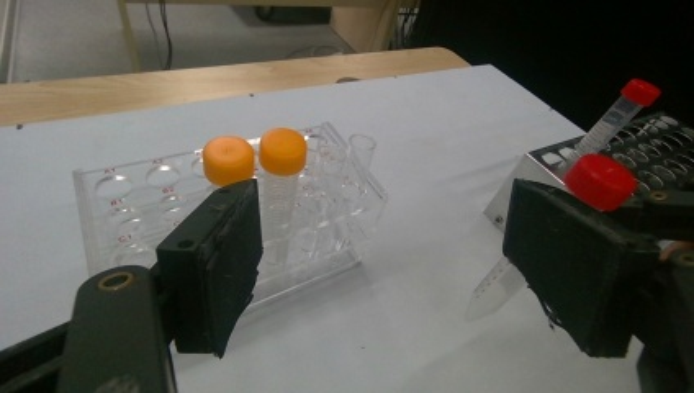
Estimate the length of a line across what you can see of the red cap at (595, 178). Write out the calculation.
True size: about 2.0 cm
Edges: (576, 164), (624, 200)
Size in the image = sqrt((624 - 576)^2 + (200 - 164)^2) = 60 px
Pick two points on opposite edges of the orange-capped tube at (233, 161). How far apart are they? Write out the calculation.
True size: about 1.9 cm
Edges: (203, 161), (252, 161)
Size in the image = 252 - 203 = 49 px
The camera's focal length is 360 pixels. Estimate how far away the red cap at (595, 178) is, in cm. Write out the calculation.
Distance = focal length * true size / size in the image = 360 * 2.0 / 60 = 12.0 cm
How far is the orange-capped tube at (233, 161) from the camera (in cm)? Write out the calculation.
Distance = focal length * true size / size in the image = 360 * 1.9 / 49 = 14.0 cm
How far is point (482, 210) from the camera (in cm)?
33.3
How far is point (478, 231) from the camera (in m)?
0.313
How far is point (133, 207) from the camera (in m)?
0.180
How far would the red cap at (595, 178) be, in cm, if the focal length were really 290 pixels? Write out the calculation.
Distance = focal length * true size / size in the image = 290 * 2.0 / 60 = 9.7 cm
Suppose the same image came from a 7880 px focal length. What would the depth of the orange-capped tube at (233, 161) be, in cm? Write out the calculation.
Distance = focal length * true size / size in the image = 7880 * 1.9 / 49 = 305.6 cm
